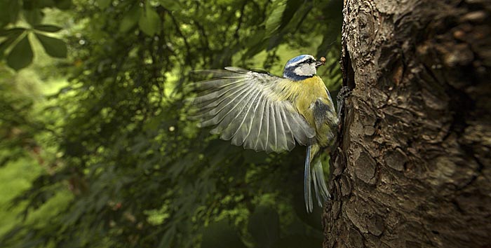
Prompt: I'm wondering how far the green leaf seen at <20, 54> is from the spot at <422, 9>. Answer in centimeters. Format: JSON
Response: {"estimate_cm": 91.1}

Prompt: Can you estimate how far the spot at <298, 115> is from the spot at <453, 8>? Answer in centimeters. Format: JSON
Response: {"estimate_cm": 28.0}

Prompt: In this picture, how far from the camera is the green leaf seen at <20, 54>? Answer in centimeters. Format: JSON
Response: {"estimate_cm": 95.9}

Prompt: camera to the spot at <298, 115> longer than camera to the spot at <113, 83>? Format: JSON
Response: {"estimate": false}

